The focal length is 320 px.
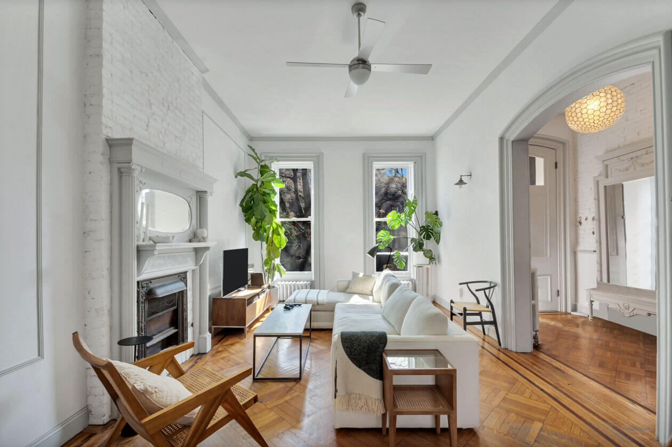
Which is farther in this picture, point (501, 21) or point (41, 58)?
point (501, 21)

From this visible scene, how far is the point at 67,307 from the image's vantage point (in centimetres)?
211

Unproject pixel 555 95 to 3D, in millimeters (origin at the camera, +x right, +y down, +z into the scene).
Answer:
(1985, -1163, 2861)

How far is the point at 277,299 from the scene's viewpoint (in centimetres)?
588

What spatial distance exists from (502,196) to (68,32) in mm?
4230

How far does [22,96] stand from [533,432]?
3808 mm

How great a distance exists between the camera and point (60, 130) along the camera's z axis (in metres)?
2.08

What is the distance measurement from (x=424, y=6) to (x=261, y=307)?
4415mm

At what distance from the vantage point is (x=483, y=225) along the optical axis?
14.0 ft

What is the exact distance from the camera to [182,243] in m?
3.00

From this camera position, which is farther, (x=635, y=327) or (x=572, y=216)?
(x=572, y=216)

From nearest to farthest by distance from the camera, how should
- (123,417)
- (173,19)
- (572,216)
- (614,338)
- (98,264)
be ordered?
(123,417), (98,264), (173,19), (614,338), (572,216)

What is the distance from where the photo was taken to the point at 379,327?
323 cm

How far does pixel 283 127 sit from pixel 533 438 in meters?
5.54

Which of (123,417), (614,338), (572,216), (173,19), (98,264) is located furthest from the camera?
(572,216)

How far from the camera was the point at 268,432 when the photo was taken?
2.17 m

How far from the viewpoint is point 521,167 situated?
11.8 ft

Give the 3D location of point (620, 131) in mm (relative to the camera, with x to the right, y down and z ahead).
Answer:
(3932, -1268, 4371)

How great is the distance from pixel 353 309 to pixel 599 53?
3419mm

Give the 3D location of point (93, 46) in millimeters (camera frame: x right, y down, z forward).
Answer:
(-1764, -1286, 2297)

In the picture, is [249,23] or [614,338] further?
[614,338]

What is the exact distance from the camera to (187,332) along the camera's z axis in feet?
11.5

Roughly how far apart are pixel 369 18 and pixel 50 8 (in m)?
2.05
